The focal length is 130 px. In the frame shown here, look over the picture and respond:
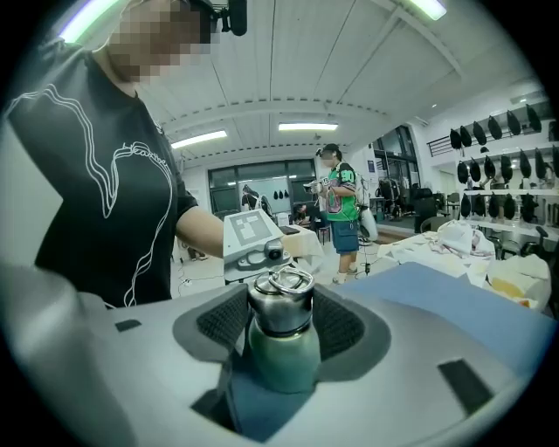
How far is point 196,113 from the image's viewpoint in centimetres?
168.1

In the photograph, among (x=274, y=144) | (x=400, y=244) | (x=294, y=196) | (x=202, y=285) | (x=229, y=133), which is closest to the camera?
(x=400, y=244)

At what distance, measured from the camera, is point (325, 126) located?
2.100m

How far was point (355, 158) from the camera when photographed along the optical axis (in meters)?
3.841

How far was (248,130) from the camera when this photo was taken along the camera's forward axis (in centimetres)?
258.2

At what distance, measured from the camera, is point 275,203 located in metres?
4.129

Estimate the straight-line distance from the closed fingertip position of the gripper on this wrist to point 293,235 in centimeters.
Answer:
99.0

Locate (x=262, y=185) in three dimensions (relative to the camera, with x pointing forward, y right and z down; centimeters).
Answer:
(405.7, -50.7, -111.7)

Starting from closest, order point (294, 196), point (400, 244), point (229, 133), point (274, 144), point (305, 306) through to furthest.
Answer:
point (305, 306)
point (400, 244)
point (229, 133)
point (274, 144)
point (294, 196)

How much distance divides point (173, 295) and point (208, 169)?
3679 millimetres

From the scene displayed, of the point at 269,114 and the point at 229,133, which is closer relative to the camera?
the point at 269,114

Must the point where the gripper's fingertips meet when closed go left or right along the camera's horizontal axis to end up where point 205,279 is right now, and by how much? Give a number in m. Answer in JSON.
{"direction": "left", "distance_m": 1.235}

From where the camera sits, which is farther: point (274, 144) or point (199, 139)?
point (274, 144)

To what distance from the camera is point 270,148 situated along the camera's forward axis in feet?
11.866

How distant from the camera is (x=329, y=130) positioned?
2.780 meters

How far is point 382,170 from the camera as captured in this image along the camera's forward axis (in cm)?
397.4

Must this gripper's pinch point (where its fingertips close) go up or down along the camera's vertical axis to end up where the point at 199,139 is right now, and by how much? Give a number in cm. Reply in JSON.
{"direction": "up", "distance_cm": 157.4}

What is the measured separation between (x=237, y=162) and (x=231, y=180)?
58.4 centimetres

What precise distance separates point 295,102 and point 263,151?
1.999 m

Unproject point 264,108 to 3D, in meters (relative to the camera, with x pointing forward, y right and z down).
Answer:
(1.769, -0.235, -1.842)

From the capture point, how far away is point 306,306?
0.283 feet

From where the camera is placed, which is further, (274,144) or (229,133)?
(274,144)

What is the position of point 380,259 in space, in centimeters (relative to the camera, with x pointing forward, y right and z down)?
(185.8, 172.3, 65.9)

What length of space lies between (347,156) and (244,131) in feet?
10.795

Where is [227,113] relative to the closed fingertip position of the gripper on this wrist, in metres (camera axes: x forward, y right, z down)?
(1.628, -0.834, -1.835)

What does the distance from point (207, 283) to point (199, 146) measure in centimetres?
317.7

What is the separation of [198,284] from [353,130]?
4.690 meters
